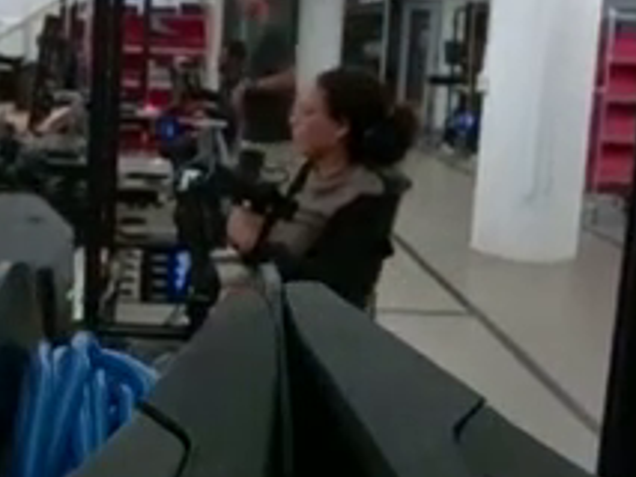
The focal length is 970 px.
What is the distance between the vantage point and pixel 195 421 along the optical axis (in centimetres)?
7.2

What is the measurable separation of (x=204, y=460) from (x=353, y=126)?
2.615 meters

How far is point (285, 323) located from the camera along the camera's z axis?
9.4 centimetres

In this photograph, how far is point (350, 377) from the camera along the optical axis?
0.083 metres

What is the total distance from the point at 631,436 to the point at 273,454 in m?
0.680

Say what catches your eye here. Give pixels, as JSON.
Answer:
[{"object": "spool", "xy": [22, 421]}]

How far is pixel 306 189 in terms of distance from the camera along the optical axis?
2714mm

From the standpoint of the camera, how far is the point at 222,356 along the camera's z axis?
8.5 cm

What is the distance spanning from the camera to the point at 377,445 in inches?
2.84

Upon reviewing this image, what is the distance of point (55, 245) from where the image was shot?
32.5 centimetres

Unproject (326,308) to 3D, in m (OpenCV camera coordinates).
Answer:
(0.001, 0.007, 0.098)

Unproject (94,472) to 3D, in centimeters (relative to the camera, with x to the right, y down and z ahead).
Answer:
(-1.5, 1.6, 6.5)

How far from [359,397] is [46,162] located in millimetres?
2868

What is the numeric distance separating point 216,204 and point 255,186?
0.481 ft

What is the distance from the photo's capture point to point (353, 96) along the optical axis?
8.721 ft
